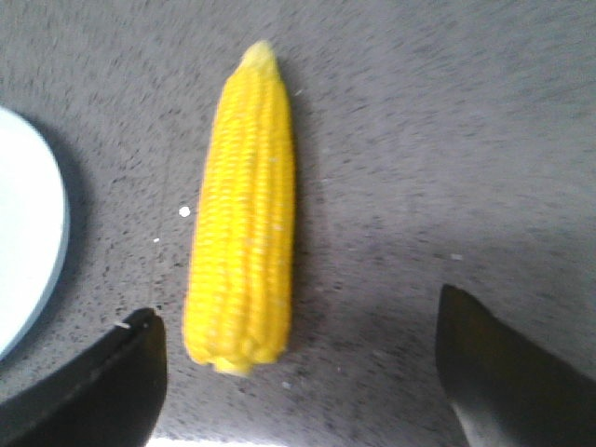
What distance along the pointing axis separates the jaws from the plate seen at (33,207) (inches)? About 6.1 in along the axis.
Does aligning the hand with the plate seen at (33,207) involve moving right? no
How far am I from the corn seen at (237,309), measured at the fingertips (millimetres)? It measures 82 mm.
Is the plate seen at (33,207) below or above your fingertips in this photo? The plate seen at (33,207) appears above the fingertips in the photo.
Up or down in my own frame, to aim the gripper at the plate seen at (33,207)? You'd move down.
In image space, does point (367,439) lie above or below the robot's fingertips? Point (367,439) appears below the robot's fingertips in the 2D image.
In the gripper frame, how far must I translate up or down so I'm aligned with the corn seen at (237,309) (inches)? Shift 1.4 in down.
